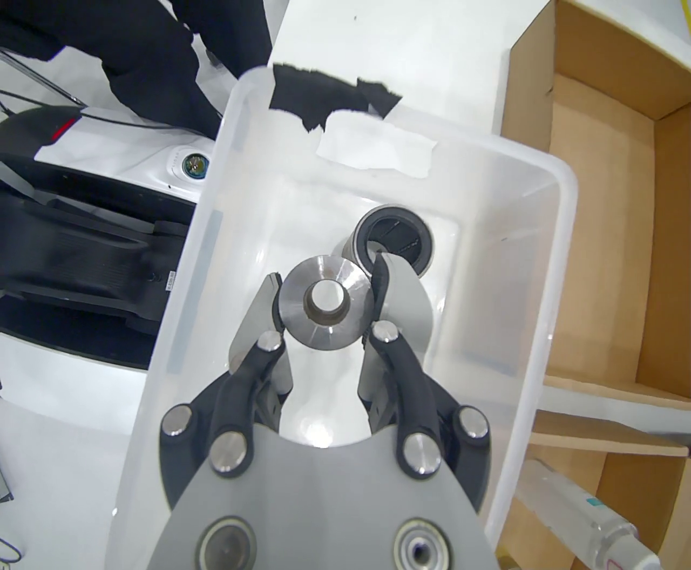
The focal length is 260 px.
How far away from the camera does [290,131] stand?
0.168 meters

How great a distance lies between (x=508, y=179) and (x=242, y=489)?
19.7 centimetres

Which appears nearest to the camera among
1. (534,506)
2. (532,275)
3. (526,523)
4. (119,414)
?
(532,275)

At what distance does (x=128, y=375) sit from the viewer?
1.392 ft

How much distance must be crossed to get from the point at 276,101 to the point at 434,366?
0.227 metres

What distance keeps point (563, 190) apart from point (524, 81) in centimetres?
14.7

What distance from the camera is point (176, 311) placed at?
12.1 centimetres

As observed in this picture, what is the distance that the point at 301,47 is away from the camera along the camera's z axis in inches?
9.30

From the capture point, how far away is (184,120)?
1.490 ft

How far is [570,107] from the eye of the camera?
24.6cm

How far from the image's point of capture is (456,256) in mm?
230

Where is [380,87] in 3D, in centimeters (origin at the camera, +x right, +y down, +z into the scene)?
(2.2, -9.4, 12.7)

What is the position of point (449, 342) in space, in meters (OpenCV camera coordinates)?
(0.095, 0.058, 0.216)

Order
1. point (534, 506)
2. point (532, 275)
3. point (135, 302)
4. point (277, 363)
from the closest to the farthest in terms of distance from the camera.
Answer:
point (277, 363), point (532, 275), point (534, 506), point (135, 302)

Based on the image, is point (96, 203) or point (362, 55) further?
point (96, 203)

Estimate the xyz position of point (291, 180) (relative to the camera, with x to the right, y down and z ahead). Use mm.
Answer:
(-40, -82, 225)

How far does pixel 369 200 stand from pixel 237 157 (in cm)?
12.1

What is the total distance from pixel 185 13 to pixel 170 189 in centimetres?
31.3

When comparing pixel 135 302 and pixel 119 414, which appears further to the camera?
pixel 135 302

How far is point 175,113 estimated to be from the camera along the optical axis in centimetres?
43.9

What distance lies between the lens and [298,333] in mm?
105

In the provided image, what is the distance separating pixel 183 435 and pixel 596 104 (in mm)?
435

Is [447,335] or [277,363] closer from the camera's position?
[277,363]
